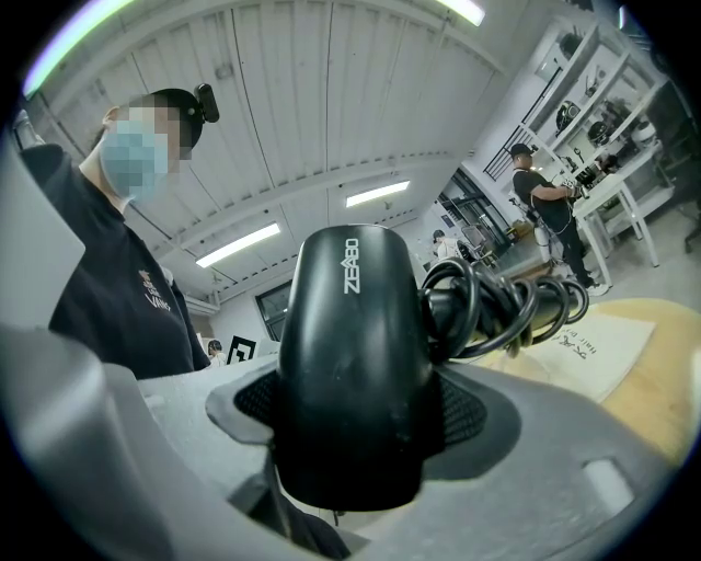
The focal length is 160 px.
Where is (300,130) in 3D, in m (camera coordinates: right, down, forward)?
(-0.573, -1.546, 1.405)

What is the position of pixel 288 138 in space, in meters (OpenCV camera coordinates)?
(-0.704, -1.467, 1.421)

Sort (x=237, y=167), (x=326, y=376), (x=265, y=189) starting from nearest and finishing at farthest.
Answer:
(x=326, y=376), (x=237, y=167), (x=265, y=189)

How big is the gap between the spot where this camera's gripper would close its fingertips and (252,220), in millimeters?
2690

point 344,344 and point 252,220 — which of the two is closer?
point 344,344

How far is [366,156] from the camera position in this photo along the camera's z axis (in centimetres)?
212.0

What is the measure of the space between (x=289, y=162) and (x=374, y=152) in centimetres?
123.5

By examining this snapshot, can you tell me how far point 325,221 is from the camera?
312.7 cm

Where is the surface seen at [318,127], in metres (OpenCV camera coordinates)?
(-0.396, -1.629, 1.457)

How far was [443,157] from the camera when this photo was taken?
2613 millimetres

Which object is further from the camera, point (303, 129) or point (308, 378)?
point (303, 129)

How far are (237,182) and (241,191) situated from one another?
5.51 inches

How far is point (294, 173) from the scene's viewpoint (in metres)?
1.862

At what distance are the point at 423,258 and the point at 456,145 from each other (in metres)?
2.553

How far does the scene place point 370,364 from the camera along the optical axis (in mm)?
63

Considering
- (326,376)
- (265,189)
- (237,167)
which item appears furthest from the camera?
(265,189)

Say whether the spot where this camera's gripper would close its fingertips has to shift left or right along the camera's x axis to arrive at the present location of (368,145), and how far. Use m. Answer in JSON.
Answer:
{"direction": "right", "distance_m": 0.210}

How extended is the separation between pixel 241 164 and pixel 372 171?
5.708 ft

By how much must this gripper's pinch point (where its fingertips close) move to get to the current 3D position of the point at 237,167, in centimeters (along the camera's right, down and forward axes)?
(-126.0, -122.0, 128.2)

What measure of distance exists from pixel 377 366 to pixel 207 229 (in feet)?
8.340

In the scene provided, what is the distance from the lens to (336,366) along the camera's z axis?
6.3 centimetres

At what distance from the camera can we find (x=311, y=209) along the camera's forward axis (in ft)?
8.659

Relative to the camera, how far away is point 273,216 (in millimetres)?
2322

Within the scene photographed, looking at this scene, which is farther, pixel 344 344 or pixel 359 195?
pixel 359 195

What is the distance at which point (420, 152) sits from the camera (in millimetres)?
2457

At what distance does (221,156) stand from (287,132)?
2.364ft

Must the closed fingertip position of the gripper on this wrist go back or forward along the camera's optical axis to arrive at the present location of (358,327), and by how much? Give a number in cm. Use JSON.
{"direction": "back", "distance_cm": 3.6}
